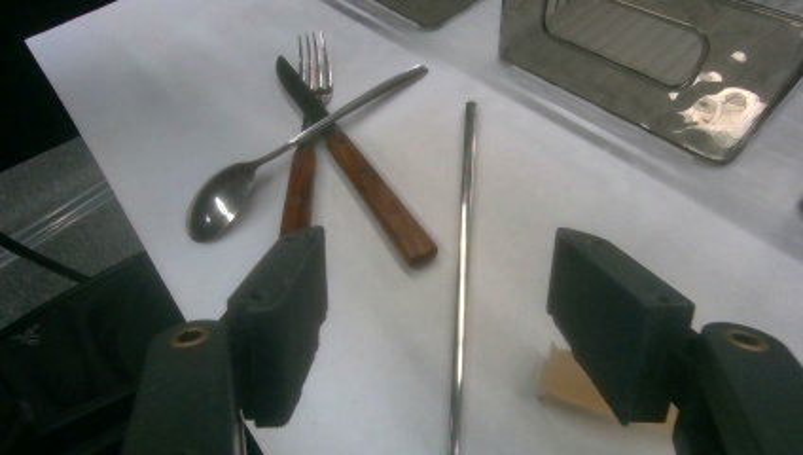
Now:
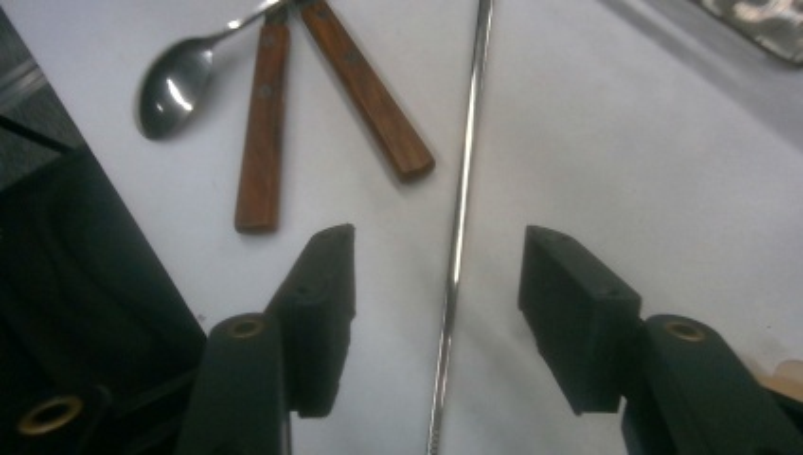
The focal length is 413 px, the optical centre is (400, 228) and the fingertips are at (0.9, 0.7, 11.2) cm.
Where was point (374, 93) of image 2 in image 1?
[384, 197]
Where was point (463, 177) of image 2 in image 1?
[461, 260]
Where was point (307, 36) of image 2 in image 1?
[330, 160]
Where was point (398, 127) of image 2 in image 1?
[405, 222]
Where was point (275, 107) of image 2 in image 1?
[304, 211]
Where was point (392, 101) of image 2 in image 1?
[400, 202]
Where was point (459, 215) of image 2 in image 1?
[460, 292]
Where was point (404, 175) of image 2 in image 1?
[412, 260]
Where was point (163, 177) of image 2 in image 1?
[206, 272]
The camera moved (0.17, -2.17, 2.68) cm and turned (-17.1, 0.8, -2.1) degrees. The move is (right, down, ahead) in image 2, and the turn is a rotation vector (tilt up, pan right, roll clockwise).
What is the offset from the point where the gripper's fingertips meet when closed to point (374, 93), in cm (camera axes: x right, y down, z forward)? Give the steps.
Same point in image 1: (384, 197)
Lens distortion: small
Corrected for the turn = (384, 197) rotated by (17.1, -0.8, 2.1) degrees = (380, 65)
Shift in y = 65 − 93 = -28 px
Pixels from centre = 65 − 228 = -163 px
Depth = (focal length × move down − pixels from centre × move ahead) ÷ shift = (413 × (-2.17) − (-163) × 2.68) ÷ (-28) = (-896.21 − (-436.84)) ÷ (-28) = -459.37 ÷ (-28) = 16.4 cm
Right of the camera = (x − centre x) × depth ÷ focal length = (374 − 400) × 16.4 ÷ 413 = -1.0 cm
Down from the camera = (y − centre y) × depth ÷ focal length = (93 − 228) × 16.4 ÷ 413 = -5.4 cm
Offset = (right, down, depth) − fingertips = (-1.0, -5.4, 16.4) − (0.9, 0.7, 11.2) = (-1.9, -6.1, 5.2) cm
Between the fingers? no
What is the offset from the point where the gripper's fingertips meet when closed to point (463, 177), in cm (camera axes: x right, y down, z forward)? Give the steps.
Same point in image 1: (461, 260)
Lens distortion: small
Corrected for the turn = (461, 260) rotated by (17.1, -0.8, 2.1) degrees = (457, 137)
Shift in y = 137 − 177 = -40 px
Pixels from centre = 137 − 228 = -91 px
Depth = (focal length × move down − pixels from centre × move ahead) ÷ shift = (413 × (-2.17) − (-91) × 2.68) ÷ (-40) = (-896.21 − (-243.88)) ÷ (-40) = -652.33 ÷ (-40) = 16.3 cm
Right of the camera = (x − centre x) × depth ÷ focal length = (463 − 400) × 16.3 ÷ 413 = 2.5 cm
Down from the camera = (y − centre y) × depth ÷ focal length = (177 − 228) × 16.3 ÷ 413 = -2.0 cm
Offset = (right, down, depth) − fingertips = (2.5, -2.0, 16.3) − (0.9, 0.7, 11.2) = (1.6, -2.7, 5.1) cm
Between the fingers? no
